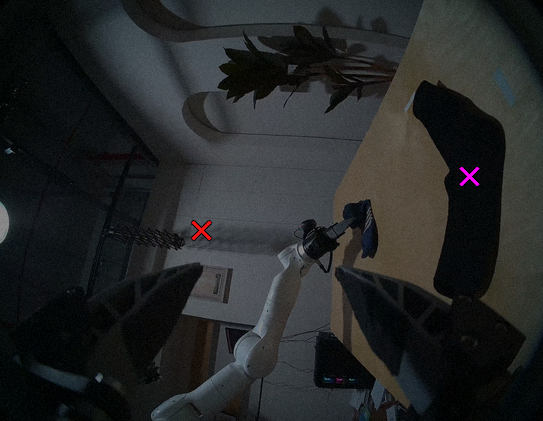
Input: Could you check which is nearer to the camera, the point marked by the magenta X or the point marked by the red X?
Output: the point marked by the magenta X
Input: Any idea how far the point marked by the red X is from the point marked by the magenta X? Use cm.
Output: about 272 centimeters
